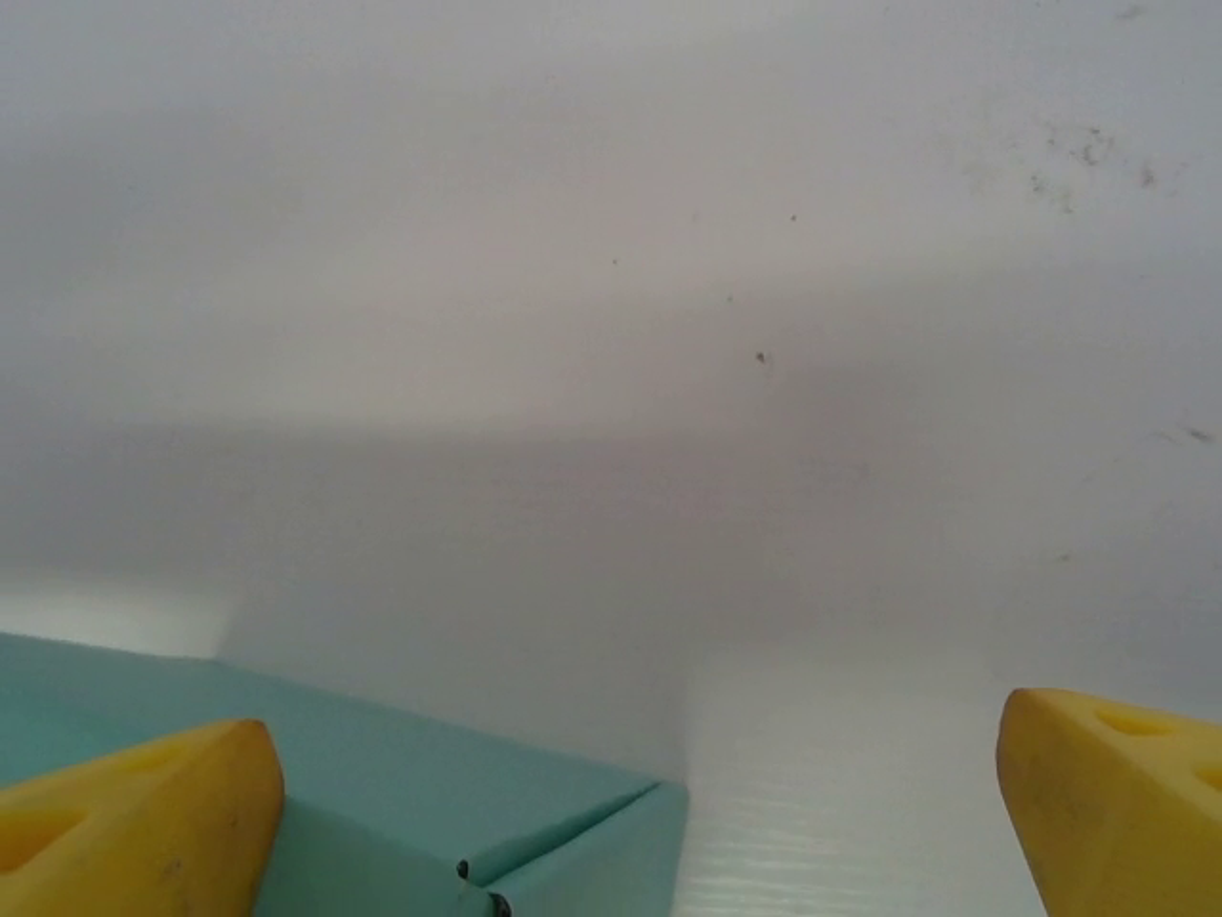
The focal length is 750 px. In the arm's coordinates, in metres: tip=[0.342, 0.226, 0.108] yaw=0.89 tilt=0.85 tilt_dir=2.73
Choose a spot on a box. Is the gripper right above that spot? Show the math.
Box: pixel (440, 803)
Going straight down, the gripper lands at: (736, 735)
Error right in the picture ≈ -0.037 m
Error up in the picture ≈ -0.010 m
Picture right, in the arm's axes = (cos(yaw), sin(yaw)) = (cos(0.89), sin(0.89)) = (0.629, 0.777)
Picture up, in the arm's axes = (-sin(yaw), cos(yaw)) = (-0.777, 0.629)
Move = error right × picture right + error up × picture up = -0.037 × (0.629, 0.777) + (-0.010) × (-0.777, 0.629) = (-0.016, -0.035) m
Target = tip + move = (0.342, 0.226) + (-0.016, -0.035) = (0.326, 0.191) m
Distance to move = √((-0.016)² + (-0.035)²) = 0.038 m
Lined up (within 0.02 m)? 0.038 ≥ 0.02, so no
